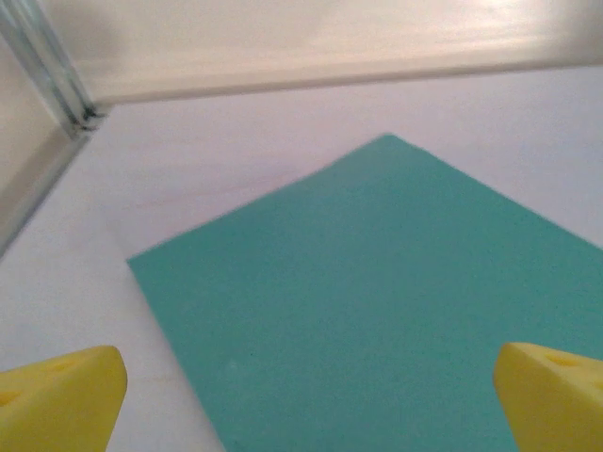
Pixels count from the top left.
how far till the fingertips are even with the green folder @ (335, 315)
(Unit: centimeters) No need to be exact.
Around 10 cm to go.
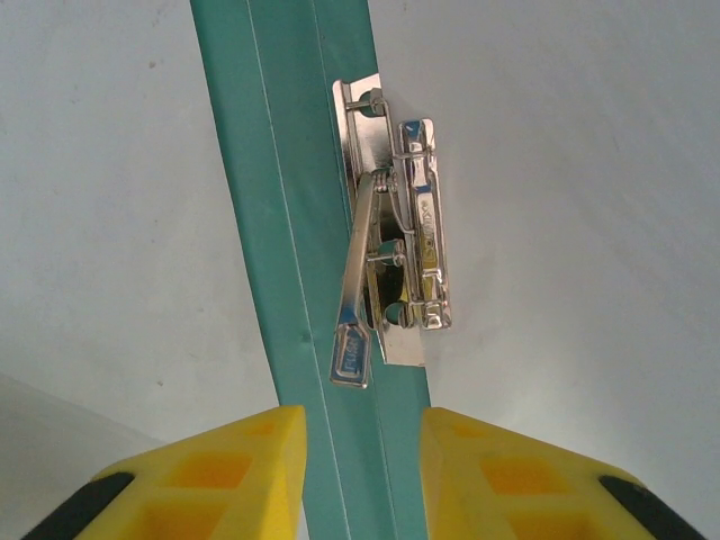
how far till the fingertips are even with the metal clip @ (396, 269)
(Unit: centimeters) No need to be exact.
Around 7 cm to go.
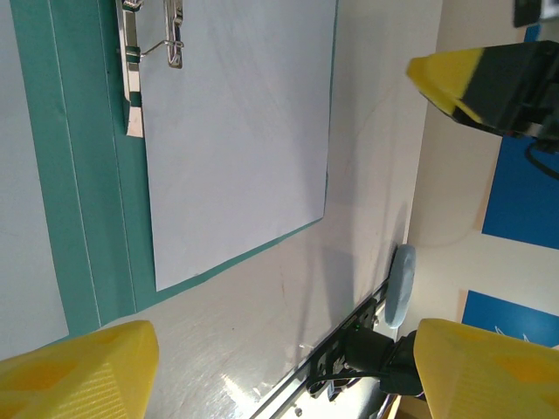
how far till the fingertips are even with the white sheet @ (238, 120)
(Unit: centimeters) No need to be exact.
Around 18 cm to go.
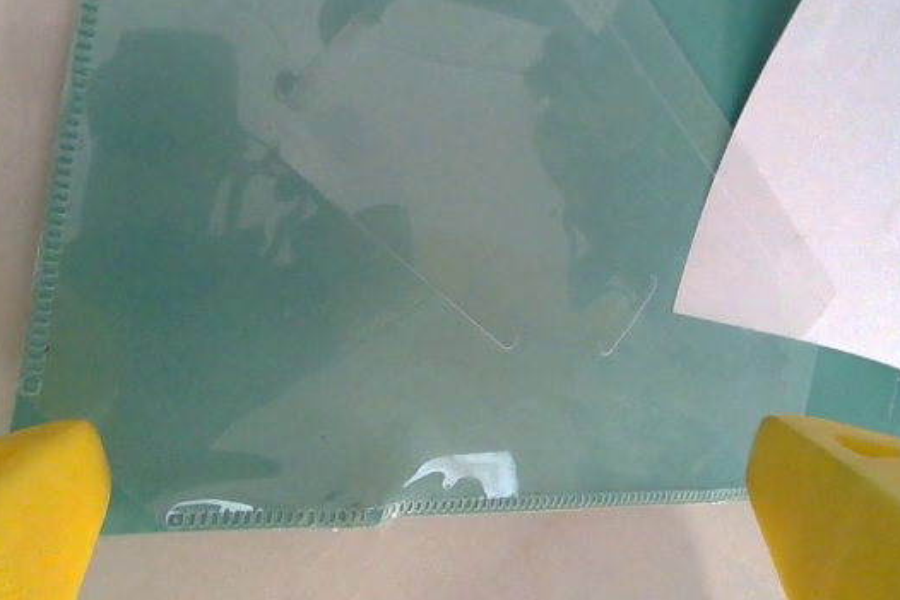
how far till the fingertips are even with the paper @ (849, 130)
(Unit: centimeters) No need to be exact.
Around 10 cm to go.
